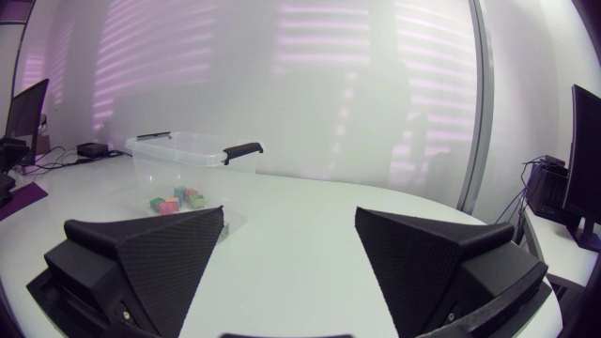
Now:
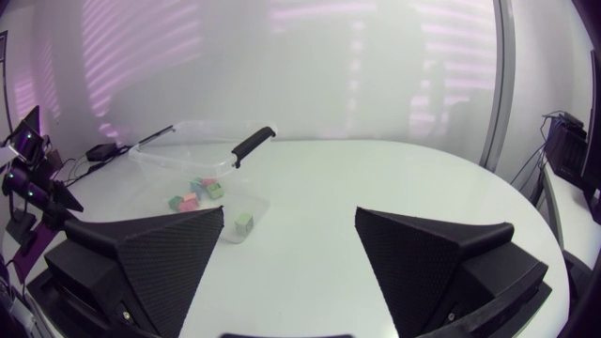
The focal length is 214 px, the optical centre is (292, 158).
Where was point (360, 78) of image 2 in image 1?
[346, 124]
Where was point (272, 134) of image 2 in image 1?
[260, 150]
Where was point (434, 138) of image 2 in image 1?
[413, 186]
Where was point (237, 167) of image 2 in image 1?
[225, 164]
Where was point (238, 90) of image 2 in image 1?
[233, 120]
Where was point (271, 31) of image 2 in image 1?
[273, 70]
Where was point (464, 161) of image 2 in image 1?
[441, 205]
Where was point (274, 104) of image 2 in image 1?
[264, 139]
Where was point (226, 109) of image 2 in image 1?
[219, 136]
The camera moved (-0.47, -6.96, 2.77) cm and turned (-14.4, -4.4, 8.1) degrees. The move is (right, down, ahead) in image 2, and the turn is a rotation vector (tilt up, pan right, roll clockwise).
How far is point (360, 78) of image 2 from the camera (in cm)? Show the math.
In image 1: (346, 124)
Lens distortion: too large to triangulate
Depth by eye ≈ 66.0 cm
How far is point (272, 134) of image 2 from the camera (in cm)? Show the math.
In image 1: (260, 150)
Lens distortion: small
Without the rotation = (260, 150) rotated by (14.4, 4.4, -8.1) degrees = (271, 99)
Parallax in y = 99 - 134 = -35 px
Pixels from centre = 99 - 158 = -59 px
Depth = (focal length × move down - pixels from centre × move ahead) / parallax = (214 × (-6.96) - (-59) × 2.77) / (-35) = (-1489.44 - (-163.43)) / (-35) = -1326.01 / (-35) = 37.9 cm
